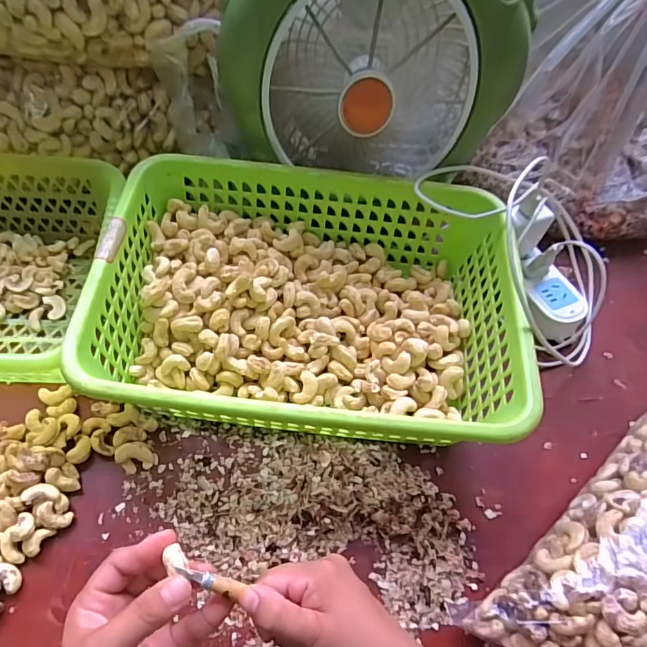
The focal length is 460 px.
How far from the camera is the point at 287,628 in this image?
0.724 ft

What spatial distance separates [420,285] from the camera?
0.504 m

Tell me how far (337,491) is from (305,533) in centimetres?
4.3

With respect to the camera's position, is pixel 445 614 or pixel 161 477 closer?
pixel 445 614

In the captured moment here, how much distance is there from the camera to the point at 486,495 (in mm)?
384

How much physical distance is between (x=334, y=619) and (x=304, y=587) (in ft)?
0.078

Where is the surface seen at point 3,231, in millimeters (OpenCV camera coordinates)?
(-344, -94, 485)

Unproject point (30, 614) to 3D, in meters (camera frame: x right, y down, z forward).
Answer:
(-0.214, 0.212, 0.280)

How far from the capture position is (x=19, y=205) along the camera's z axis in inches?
18.84

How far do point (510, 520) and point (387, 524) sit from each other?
11.1 cm

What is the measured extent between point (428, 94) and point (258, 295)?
11.86 inches

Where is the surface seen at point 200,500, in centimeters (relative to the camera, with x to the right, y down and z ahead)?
(-10.2, 14.6, 34.7)

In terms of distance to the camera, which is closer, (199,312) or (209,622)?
(209,622)

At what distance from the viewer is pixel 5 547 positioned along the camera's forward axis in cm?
29.6

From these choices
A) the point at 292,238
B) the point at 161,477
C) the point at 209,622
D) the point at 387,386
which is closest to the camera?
the point at 209,622

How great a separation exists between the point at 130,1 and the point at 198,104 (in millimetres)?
103

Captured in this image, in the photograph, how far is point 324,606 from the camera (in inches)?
9.26

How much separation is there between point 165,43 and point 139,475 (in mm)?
390

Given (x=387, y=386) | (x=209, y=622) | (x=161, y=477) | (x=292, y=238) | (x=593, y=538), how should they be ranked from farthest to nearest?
(x=292, y=238)
(x=387, y=386)
(x=161, y=477)
(x=593, y=538)
(x=209, y=622)

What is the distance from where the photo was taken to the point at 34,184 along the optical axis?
465mm

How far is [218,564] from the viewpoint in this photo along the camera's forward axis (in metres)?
0.316

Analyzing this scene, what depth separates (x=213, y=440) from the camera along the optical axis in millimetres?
383
